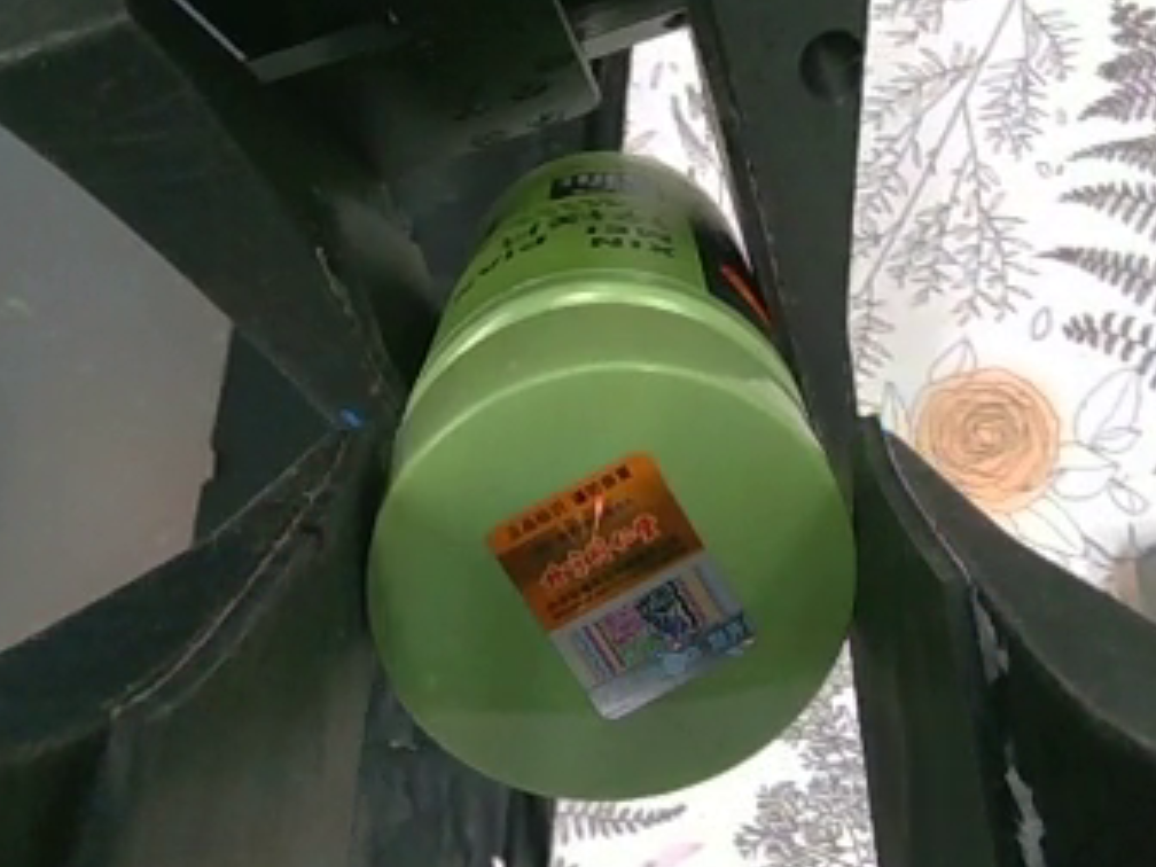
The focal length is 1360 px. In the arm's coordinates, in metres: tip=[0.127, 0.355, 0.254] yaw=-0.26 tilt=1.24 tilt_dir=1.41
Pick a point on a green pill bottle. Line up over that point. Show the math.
Green pill bottle: at (614, 538)
Where the gripper would land: (621, 460)
Error right in the picture ≈ 0.004 m
Error up in the picture ≈ -0.011 m
Picture right, in the arm's axes = (cos(yaw), sin(yaw)) = (cos(-0.26), sin(-0.26)) = (0.966, -0.257)
Picture up, in the arm's axes = (-sin(yaw), cos(yaw)) = (0.257, 0.966)
Move = error right × picture right + error up × picture up = 0.004 × (0.966, -0.257) + (-0.011) × (0.257, 0.966) = (0.001, -0.012) m
Target = tip + move = (0.127, 0.355) + (0.001, -0.012) = (0.128, 0.343) m
Distance to move = √(0.001² + (-0.012)²) = 0.012 m
Lined up before moving (within 0.02 m)? 0.012 < 0.02, so yes
